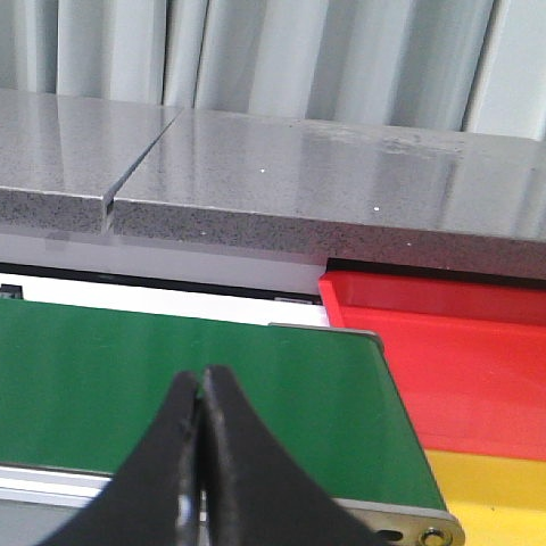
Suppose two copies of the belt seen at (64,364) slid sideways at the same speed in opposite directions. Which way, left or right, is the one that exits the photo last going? right
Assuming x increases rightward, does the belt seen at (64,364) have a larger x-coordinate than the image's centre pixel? no
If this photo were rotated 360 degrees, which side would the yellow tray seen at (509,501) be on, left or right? right
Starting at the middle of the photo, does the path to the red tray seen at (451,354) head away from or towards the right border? towards
